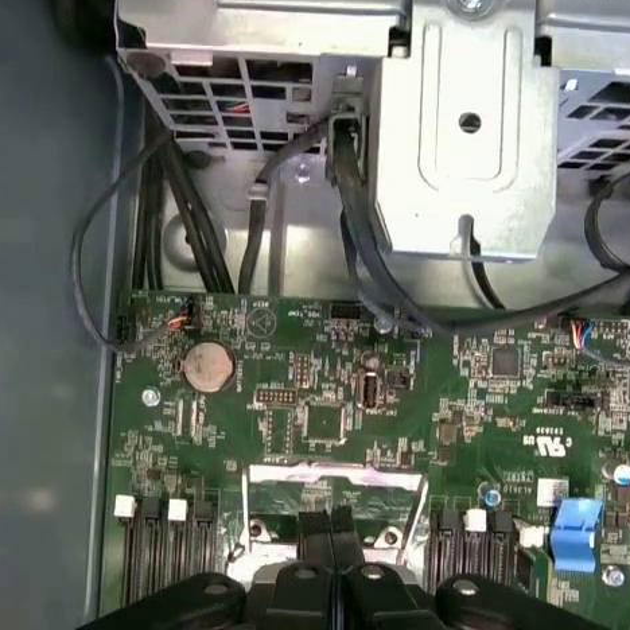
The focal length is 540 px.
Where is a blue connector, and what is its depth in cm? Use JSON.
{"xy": [572, 535], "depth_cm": 21.5}
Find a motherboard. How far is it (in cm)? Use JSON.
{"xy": [548, 471], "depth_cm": 22.0}
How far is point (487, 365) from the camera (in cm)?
22.2
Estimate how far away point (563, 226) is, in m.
0.24
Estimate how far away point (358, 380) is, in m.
0.22
